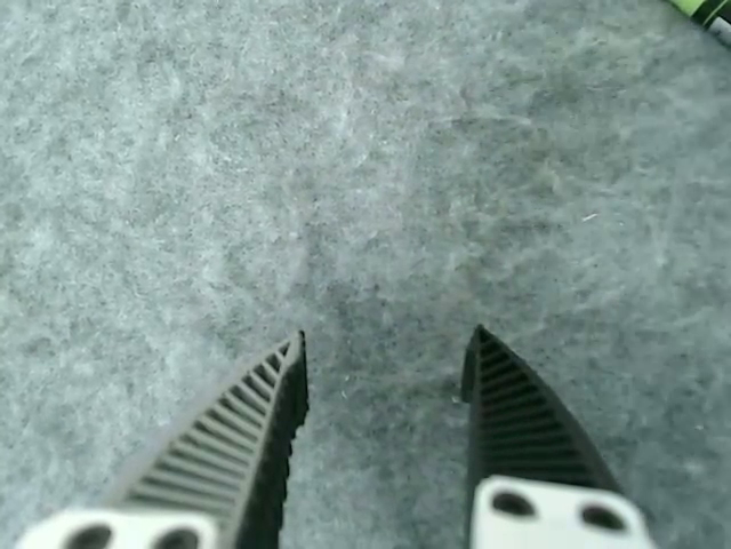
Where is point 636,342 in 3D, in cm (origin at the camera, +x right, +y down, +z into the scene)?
(7.3, 1.7, 14.0)

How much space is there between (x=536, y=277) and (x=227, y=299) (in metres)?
0.092

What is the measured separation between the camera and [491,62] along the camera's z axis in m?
0.158

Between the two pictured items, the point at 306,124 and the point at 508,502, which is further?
the point at 306,124

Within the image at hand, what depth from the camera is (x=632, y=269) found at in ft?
0.469

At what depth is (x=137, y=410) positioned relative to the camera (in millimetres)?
156

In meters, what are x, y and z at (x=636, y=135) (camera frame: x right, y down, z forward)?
(0.078, -0.041, 0.148)

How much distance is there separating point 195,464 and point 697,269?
13.5 cm

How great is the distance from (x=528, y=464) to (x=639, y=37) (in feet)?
0.439

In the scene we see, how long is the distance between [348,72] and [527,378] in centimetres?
11.0

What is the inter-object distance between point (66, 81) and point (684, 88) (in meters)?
0.199

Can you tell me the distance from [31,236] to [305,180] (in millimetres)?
94

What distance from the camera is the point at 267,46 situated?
6.69 inches

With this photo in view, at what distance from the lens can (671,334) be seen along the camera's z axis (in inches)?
5.47

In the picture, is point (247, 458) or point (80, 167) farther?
point (80, 167)

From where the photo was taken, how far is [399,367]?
0.484 feet

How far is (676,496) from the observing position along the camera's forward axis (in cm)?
13.2

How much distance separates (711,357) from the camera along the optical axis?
137 millimetres

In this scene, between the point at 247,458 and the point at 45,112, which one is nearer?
the point at 247,458

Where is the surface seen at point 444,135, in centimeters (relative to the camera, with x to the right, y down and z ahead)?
(2.3, -4.3, 15.3)

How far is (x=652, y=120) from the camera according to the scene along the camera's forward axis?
14.9 centimetres
